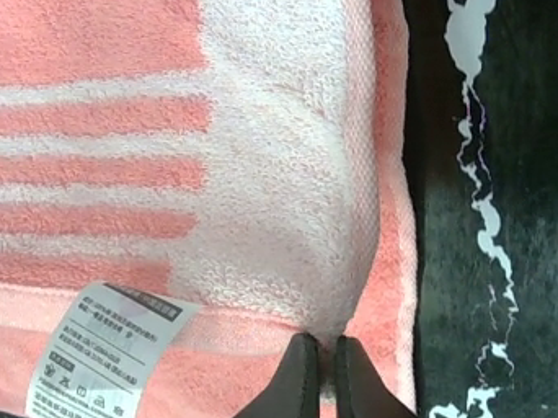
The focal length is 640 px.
**Question:** The point at 519,325 and the point at 310,98: which of them is farther from the lens? Tell me briefly.
**Answer:** Farther: the point at 519,325

**Question:** Which lies at a shorter distance from the camera: the point at 462,7 or the point at 123,51? Tell me briefly.
**Answer:** The point at 462,7, I think.

**Question:** What distance separates the point at 191,193 from the camera, in mm? Tell me briefly.
**Answer:** Close to 183 millimetres.

**Question:** The point at 212,167 — depth, in mm? Tell me briefly.
**Answer:** 180 millimetres, roughly.

**Question:** Can you tell how far the point at 426,74 is from the camera, in mm? Tell me briefly.
**Answer:** I'd estimate 177 millimetres.

